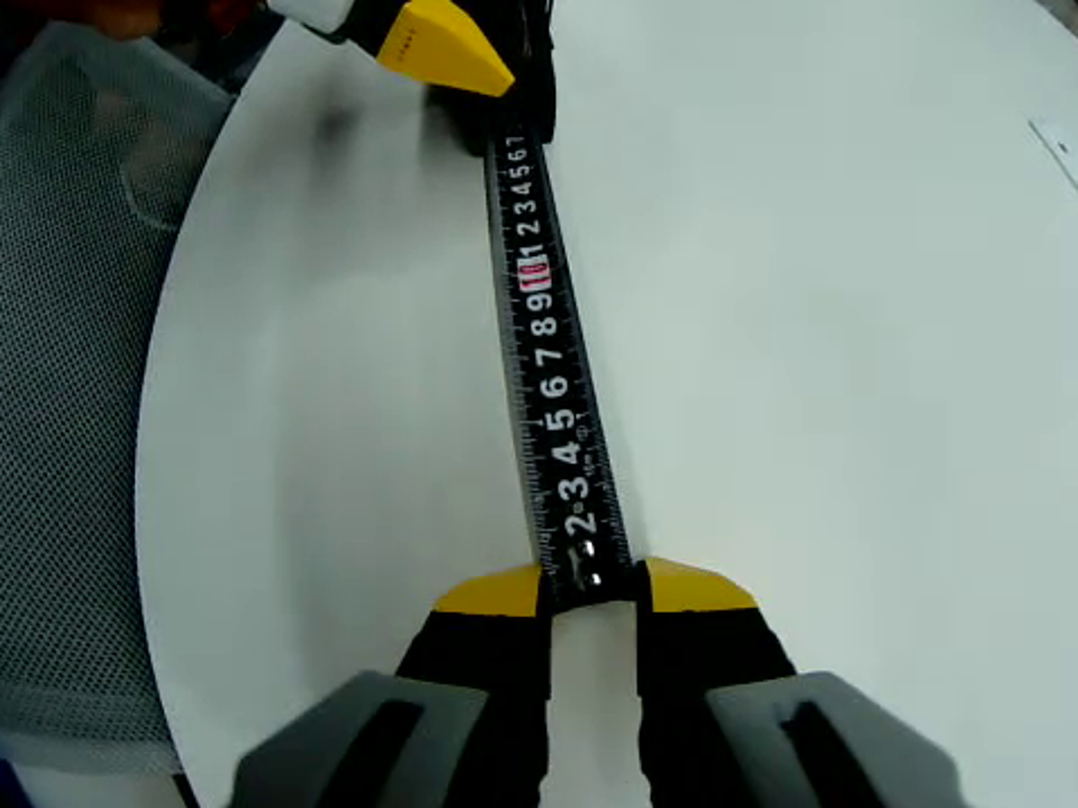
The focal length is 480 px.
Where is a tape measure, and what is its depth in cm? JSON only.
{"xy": [570, 487], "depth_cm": 11.9}
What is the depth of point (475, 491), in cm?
13.5
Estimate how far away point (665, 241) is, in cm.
16.9
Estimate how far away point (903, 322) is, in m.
0.152
